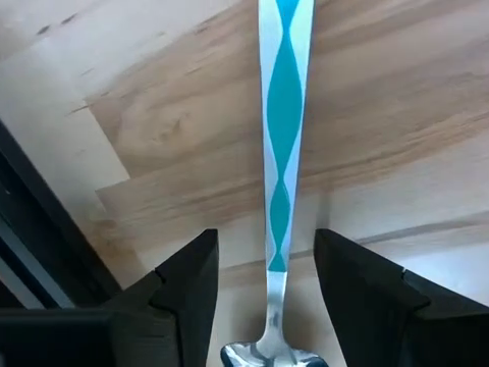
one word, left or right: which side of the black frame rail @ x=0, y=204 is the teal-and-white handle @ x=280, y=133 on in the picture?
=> right
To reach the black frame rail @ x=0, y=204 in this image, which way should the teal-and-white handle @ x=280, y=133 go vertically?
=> down
